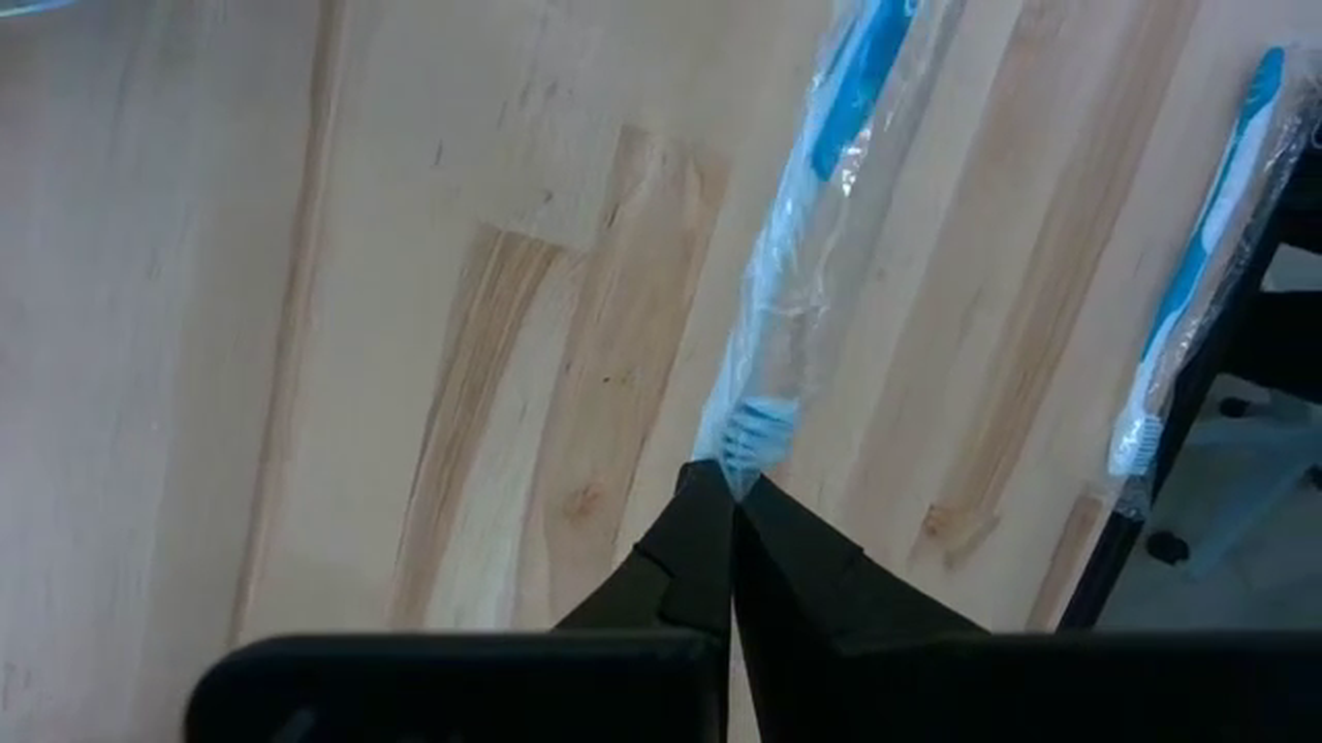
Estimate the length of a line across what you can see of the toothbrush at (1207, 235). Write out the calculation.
Real size ~ 18.4 cm
Endpoints: (1123, 475), (1273, 48)
Apparent size = sqrt((1273 - 1123)**2 + (475 - 48)**2) = 453 px
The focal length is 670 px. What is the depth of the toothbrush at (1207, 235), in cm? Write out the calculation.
Distance = focal length * real size / apparent size = 670 * 18.4 / 453 = 27.2 cm
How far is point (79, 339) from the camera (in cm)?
22.9
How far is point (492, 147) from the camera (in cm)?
23.5
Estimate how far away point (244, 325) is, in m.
0.237
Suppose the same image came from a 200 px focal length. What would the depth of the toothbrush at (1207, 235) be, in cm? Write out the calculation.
Distance = focal length * real size / apparent size = 200 * 18.4 / 453 = 8.1 cm
